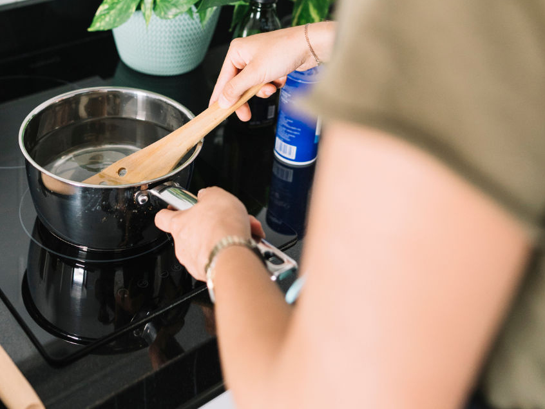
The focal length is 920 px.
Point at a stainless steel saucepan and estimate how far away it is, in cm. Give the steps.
Position in the image: (99, 146)
Opposite edges: (25, 118), (287, 271)
Size in the image = sqrt((287 - 25)**2 + (271 - 118)**2) = 303 px
Physical size ~ 28.4 cm
Distance from the camera = focal length * physical size / size in the image = 920 * 28.4 / 303 = 86.2 cm
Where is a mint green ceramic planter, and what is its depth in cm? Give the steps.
Position in the image: (164, 43)
Opposite edges: (117, 47), (210, 39)
Size in the image = sqrt((210 - 117)**2 + (47 - 39)**2) = 93 px
Physical size ~ 10.8 cm
Distance from the camera = focal length * physical size / size in the image = 920 * 10.8 / 93 = 106.8 cm
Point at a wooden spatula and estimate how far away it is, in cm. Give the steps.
Position in the image: (167, 148)
Opposite edges: (84, 182), (263, 83)
Size in the image = sqrt((263 - 84)**2 + (182 - 83)**2) = 205 px
Physical size ~ 18.4 cm
Distance from the camera = focal length * physical size / size in the image = 920 * 18.4 / 205 = 82.6 cm
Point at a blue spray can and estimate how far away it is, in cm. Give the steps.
Position in the image: (296, 121)
Opposite edges: (294, 164), (299, 71)
Size in the image = sqrt((299 - 294)**2 + (164 - 71)**2) = 93 px
Physical size ~ 9.4 cm
Distance from the camera = focal length * physical size / size in the image = 920 * 9.4 / 93 = 93.0 cm
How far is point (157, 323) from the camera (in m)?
0.757
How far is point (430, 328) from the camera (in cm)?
49.1
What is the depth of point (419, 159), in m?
0.473
